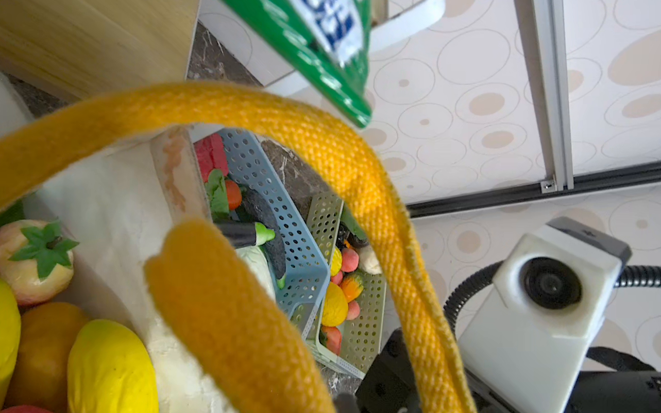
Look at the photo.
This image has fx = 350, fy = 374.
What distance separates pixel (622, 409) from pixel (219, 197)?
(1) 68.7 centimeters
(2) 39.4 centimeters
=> (2)
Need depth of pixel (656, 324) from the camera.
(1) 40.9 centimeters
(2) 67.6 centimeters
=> (2)
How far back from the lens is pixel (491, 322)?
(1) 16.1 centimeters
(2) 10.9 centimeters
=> (1)
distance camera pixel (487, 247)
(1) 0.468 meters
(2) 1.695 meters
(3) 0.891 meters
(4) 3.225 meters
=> (3)
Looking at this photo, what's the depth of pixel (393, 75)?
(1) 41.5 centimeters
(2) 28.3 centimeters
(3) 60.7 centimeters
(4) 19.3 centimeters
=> (3)
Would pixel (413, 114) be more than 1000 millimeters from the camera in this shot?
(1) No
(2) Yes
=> (1)
